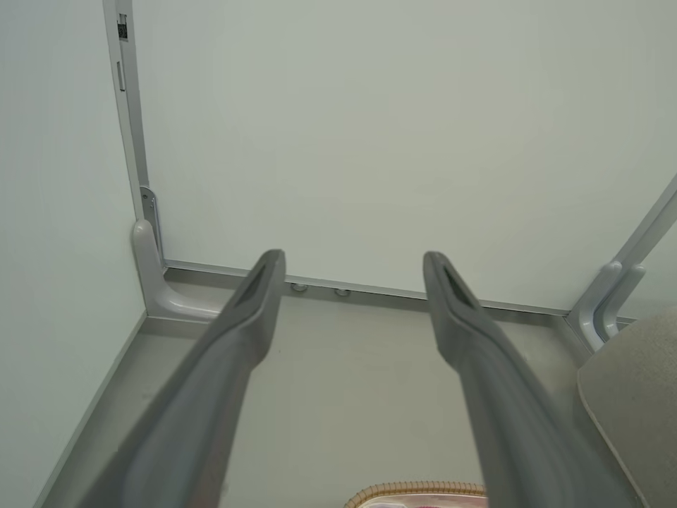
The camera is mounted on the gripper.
The spot at <401, 324> and the spot at <386, 372> differ in depth, and the closer of them is the spot at <386, 372>.
The spot at <2, 53> and the spot at <161, 51> differ in depth, and the closer of them is the spot at <2, 53>.
The actual distance between the spot at <560, 351> and the spot at <212, 283> is close to 82.1 cm.
Going straight from the spot at <161, 51> to the spot at <401, 324> covers 66.9 cm.
The straight-line distance between the spot at <386, 372> and the spot at <515, 281> is 34.8 cm.
From where the picture was taken, the spot at <560, 351> is about 80.5 cm away.
The picture puts the spot at <515, 281> at a depth of 74.7 cm.
